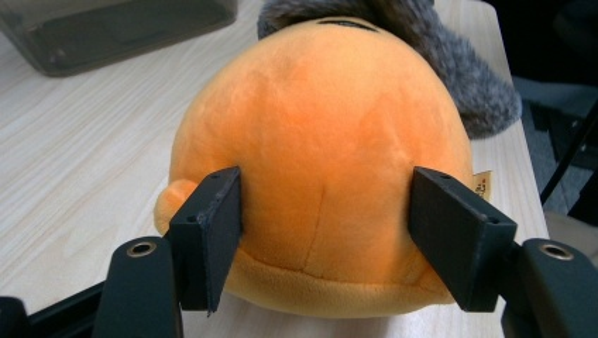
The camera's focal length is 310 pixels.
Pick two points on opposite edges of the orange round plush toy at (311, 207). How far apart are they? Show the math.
Physical size ≈ 9.2 cm
Edge pixels: (292, 313), (345, 26)
Size in the image = √((345 − 292)² + (313 − 26)²) = 292 px
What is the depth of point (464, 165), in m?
0.107
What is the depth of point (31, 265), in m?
0.159
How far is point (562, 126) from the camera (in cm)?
121.0
